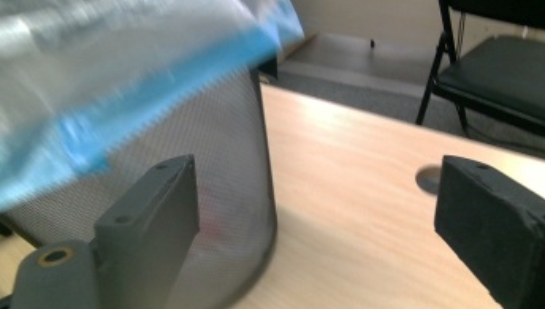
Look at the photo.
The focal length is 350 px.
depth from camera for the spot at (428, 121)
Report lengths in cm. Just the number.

147.8

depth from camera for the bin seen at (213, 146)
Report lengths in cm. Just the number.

21.7

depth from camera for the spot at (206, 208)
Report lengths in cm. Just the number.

23.7

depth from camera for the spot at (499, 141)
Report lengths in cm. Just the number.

131.2

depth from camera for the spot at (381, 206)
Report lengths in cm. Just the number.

37.6

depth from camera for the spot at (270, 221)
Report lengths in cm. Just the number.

33.4

